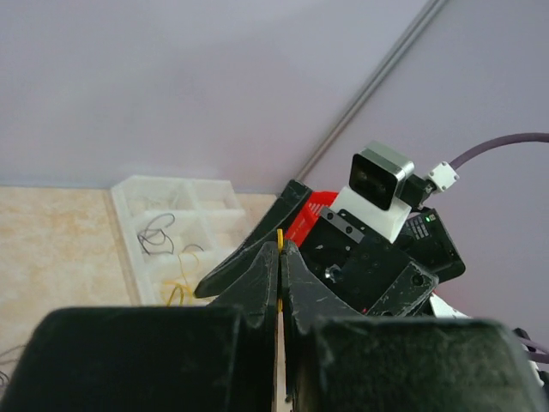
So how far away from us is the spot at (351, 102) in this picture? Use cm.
104.1 centimeters.

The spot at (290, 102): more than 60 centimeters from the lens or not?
Yes.

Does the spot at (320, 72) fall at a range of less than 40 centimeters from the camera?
No.

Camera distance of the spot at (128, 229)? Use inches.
29.1 inches.

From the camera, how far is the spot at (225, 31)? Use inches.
26.7 inches.

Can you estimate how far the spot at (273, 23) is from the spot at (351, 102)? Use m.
0.409 meters.

